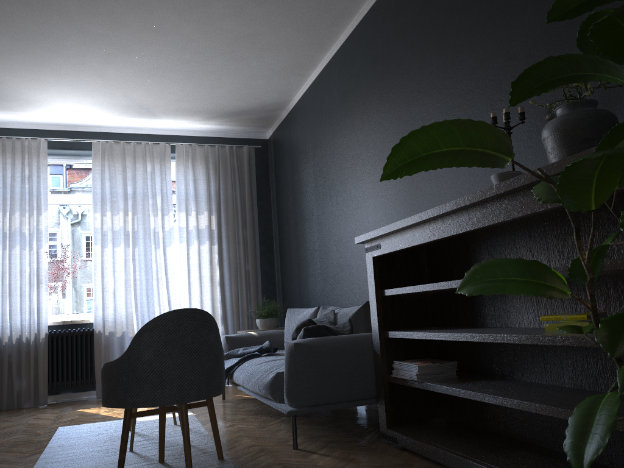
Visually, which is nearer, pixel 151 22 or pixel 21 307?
pixel 151 22

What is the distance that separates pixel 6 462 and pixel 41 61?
3.18 meters

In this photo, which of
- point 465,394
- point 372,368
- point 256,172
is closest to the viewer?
point 465,394

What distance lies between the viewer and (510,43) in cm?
259

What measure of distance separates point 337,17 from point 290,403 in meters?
2.91

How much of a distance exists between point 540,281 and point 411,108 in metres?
2.64

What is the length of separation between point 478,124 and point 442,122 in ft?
0.23

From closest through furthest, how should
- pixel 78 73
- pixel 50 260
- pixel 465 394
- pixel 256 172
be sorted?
pixel 465 394 < pixel 78 73 < pixel 50 260 < pixel 256 172

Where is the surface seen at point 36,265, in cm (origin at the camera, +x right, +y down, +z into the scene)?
(-283, 23, 555)

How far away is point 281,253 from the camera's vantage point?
634cm

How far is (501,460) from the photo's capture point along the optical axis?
87.6 inches

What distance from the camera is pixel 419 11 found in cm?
335

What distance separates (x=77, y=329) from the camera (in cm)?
579

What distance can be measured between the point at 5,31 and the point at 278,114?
111 inches

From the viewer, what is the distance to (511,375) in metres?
2.56

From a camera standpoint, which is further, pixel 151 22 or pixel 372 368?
pixel 151 22

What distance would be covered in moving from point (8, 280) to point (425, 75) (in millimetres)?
4538

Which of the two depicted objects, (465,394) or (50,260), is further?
(50,260)

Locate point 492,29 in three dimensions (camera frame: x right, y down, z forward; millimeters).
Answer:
(904, -1067, 2705)

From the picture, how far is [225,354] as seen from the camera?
4.64m

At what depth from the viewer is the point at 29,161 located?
5666 mm

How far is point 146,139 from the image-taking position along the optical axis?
632cm

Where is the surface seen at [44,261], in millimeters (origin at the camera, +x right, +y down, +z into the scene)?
(-2780, 198, 5608)
